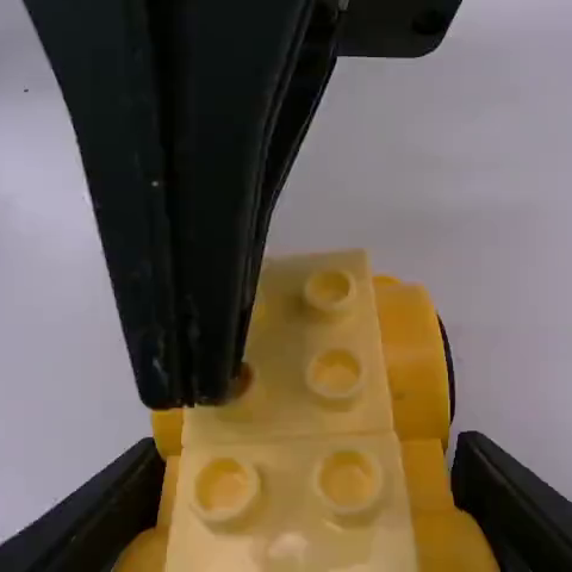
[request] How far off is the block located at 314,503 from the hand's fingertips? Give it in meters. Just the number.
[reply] 0.033
